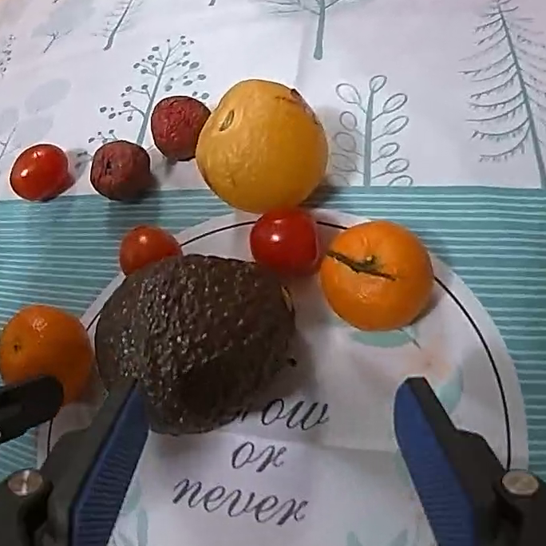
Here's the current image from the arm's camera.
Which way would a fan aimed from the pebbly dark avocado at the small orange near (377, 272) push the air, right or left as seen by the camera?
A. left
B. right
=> B
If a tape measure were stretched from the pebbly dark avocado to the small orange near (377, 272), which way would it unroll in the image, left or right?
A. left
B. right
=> B
